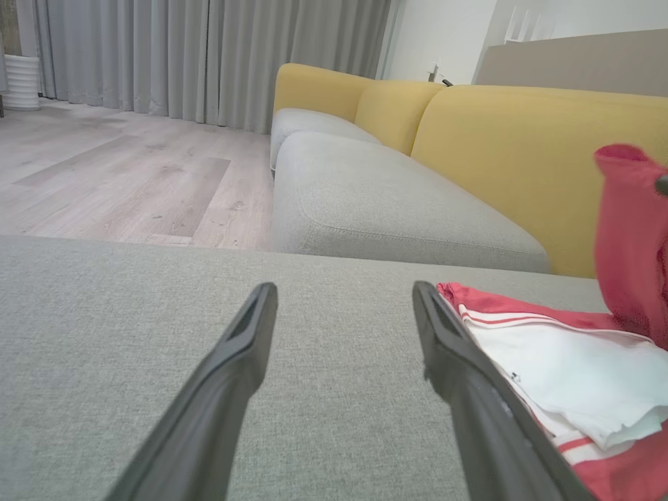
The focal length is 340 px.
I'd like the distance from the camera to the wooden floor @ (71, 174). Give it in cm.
Approximately 147.5 cm.

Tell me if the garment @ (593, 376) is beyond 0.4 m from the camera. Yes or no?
no

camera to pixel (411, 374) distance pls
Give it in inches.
I'd say 8.5 in.

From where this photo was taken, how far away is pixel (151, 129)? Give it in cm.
263.1 cm.

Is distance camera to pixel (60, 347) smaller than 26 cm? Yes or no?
yes

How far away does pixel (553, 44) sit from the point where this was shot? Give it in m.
Roughly 1.223 m.

